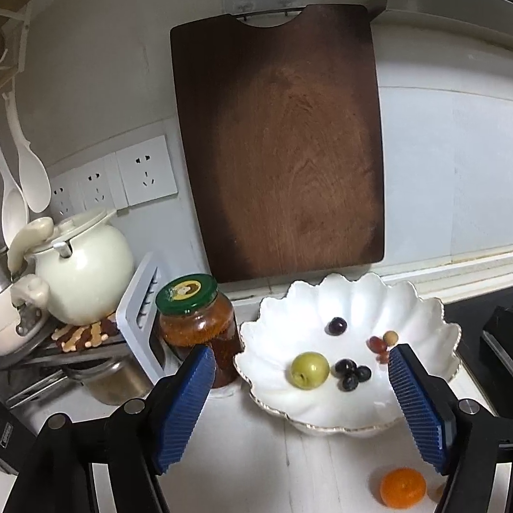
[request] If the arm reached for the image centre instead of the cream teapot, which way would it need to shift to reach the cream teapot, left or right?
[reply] left
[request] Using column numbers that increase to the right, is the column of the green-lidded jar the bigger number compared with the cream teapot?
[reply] yes
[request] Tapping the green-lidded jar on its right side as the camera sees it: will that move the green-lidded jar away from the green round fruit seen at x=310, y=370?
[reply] yes
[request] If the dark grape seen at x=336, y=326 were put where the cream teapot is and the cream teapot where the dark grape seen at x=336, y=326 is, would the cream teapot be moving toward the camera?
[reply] no
